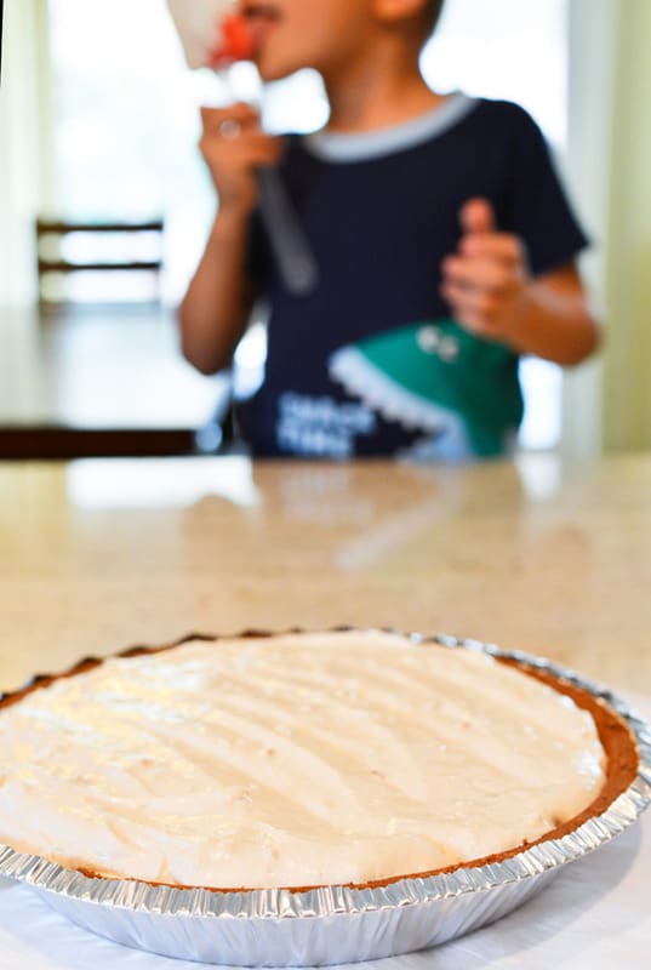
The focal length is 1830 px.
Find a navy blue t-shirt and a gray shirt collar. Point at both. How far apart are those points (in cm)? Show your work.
Navy blue t-shirt: at (393, 287), depth ≈ 137.9 cm
Gray shirt collar: at (390, 135), depth ≈ 137.9 cm
Gap in the image plane ≈ 11.5 cm
Depth gap = 137.9 - 137.9 = 0.0 cm
Total distance = sqrt(gap in the image plane^2 + depth gap^2) = sqrt(11.5^2 + 0.0^2) = 11.5 cm
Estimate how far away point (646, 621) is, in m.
0.946
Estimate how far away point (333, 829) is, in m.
0.717
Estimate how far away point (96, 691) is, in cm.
78.8
